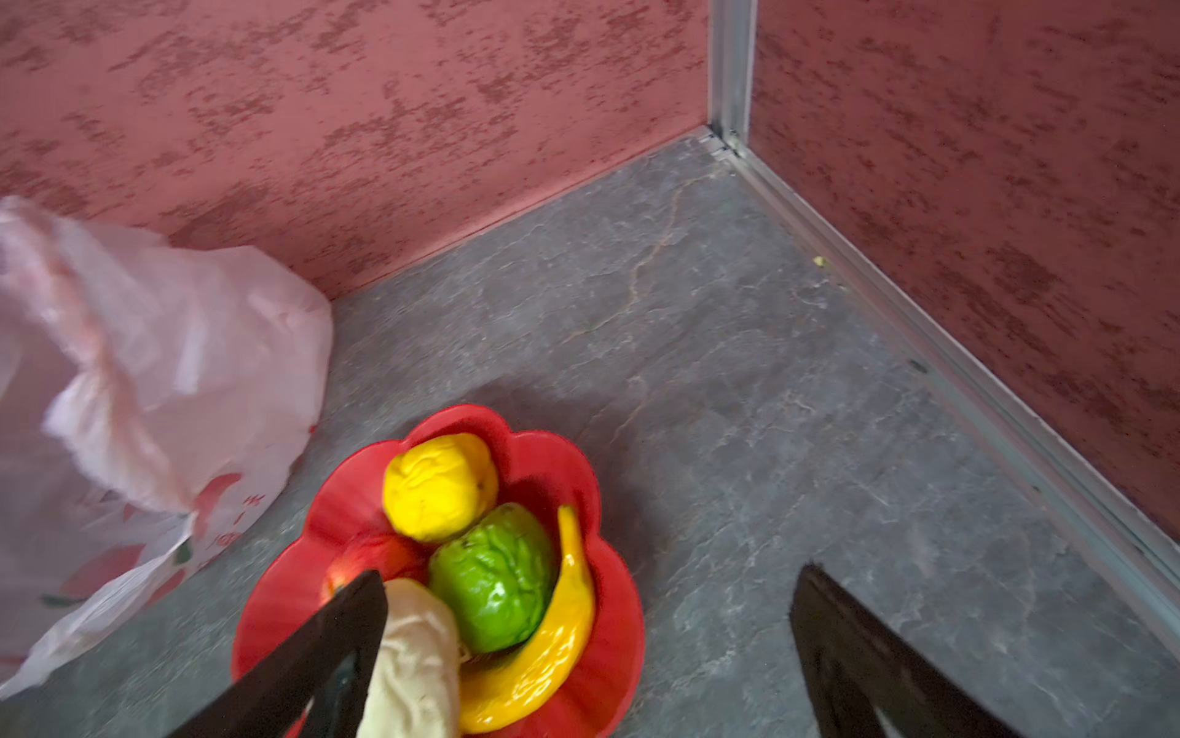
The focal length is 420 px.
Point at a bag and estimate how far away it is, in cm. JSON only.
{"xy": [166, 349], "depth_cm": 25.6}
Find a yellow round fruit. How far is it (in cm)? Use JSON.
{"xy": [440, 490], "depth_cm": 25.2}
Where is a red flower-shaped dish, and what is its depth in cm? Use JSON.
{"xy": [547, 478], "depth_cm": 28.4}
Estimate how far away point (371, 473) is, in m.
0.311
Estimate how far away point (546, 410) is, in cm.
34.5
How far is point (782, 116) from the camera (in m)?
0.432
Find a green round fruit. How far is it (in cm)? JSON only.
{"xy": [493, 572], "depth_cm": 22.6}
